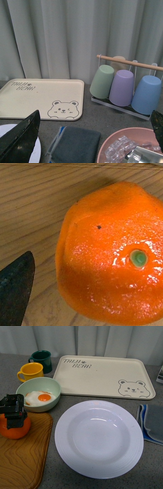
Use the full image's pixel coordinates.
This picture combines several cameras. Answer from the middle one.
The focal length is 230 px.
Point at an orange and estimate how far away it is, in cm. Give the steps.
Location: (124, 253)
Edge pixels: (87, 317), (152, 195)
Size in the image = √((152 − 87)² + (317 − 195)²) = 138 px
Actual size ≈ 6.3 cm
Distance from the camera = focal length × actual size / size in the image = 230 × 6.3 / 138 = 10.5 cm
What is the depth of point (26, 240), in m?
0.14
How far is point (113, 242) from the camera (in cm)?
9.7
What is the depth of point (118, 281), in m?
0.10
